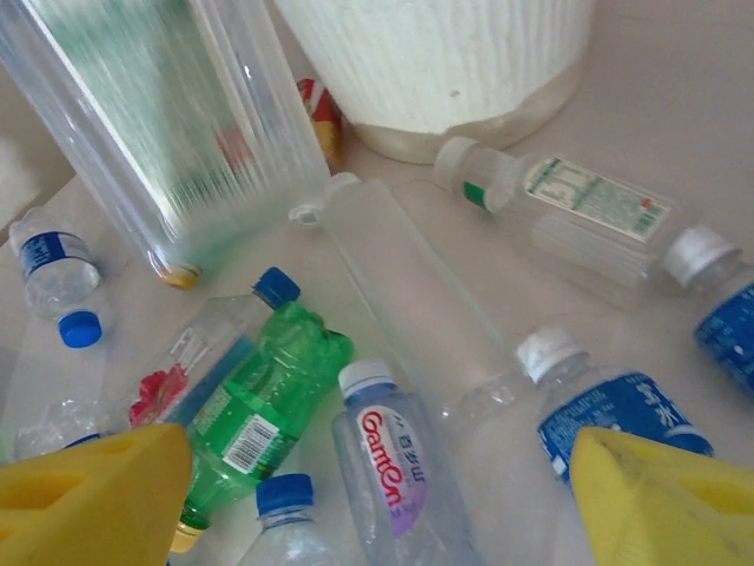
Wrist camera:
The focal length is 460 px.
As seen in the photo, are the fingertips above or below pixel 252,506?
Above.
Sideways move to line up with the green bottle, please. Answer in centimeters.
7.1 left
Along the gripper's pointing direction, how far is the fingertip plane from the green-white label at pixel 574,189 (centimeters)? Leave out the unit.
19.2
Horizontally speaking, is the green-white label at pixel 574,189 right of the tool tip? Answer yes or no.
Yes.
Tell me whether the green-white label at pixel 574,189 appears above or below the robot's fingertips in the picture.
Above.
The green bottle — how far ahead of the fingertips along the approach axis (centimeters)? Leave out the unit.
13.6
